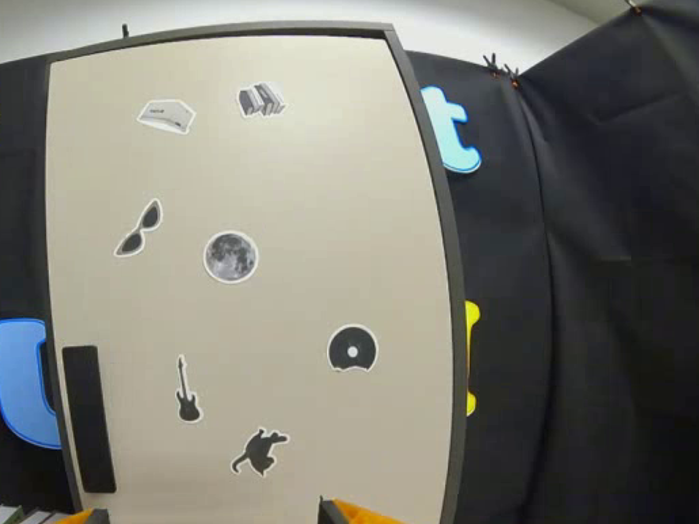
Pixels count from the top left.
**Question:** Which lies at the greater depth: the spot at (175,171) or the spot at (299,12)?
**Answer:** The spot at (299,12).

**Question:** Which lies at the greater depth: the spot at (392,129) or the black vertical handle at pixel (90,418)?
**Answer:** The spot at (392,129).

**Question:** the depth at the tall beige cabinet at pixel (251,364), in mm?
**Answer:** 352mm.

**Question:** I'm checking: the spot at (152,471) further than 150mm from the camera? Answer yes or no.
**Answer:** Yes.

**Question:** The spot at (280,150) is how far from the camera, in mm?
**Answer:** 386mm.

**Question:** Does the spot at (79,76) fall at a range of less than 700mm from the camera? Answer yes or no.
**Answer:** Yes.

